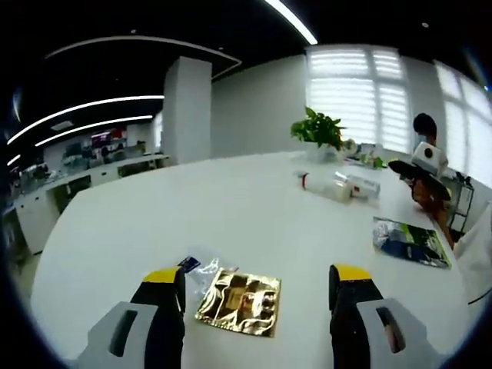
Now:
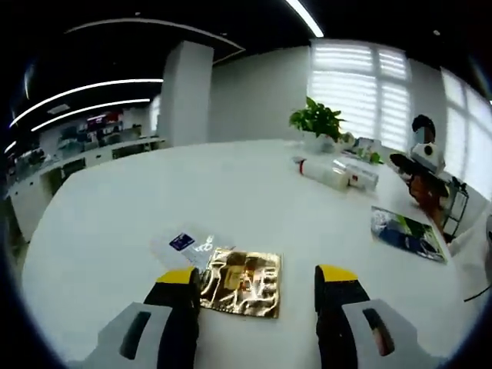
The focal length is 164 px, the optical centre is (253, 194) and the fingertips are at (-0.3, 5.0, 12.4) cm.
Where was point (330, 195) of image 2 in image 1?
[332, 208]
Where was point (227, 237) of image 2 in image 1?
[231, 259]
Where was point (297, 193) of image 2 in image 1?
[299, 209]
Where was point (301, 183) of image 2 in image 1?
[304, 198]
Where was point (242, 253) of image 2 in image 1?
[244, 276]
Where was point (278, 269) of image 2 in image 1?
[277, 293]
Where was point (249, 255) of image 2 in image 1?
[251, 278]
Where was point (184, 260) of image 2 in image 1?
[191, 282]
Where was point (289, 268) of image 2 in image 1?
[286, 292]
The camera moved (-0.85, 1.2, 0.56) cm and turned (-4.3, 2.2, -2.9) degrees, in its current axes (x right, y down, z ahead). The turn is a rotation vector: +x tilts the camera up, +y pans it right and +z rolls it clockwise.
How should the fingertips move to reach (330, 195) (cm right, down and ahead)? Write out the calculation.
Match in image 1: (332, 208)
Lens distortion: small
Corrected for the turn = (332, 208) rotated by (4.3, -2.2, 2.9) degrees = (324, 199)
Shift in x = 324 − 330 = -6 px, too small to triangulate
Depth by eye ≈ 29.9 cm
Right of the camera ≈ 15.1 cm
Down from the camera ≈ 0.2 cm
From the fingertips = (right, down, depth) − fingertips = (15.1, 0.2, 29.9) − (-0.3, 5.0, 12.4) = (15.4, -4.8, 17.5) cm
Between the fingers? no
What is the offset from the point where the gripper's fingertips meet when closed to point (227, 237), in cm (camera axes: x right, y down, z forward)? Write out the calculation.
Match in image 1: (231, 259)
Lens distortion: small
Corrected for the turn = (231, 259) rotated by (4.3, -2.2, 2.9) degrees = (222, 244)
Shift in y = 244 − 237 = 7 px, too small to triangulate
Depth by eye ≈ 16.9 cm
Right of the camera ≈ -2.9 cm
Down from the camera ≈ 4.6 cm
From the fingertips = (right, down, depth) − fingertips = (-2.9, 4.6, 16.9) − (-0.3, 5.0, 12.4) = (-2.6, -0.4, 4.5) cm
Between the fingers? no
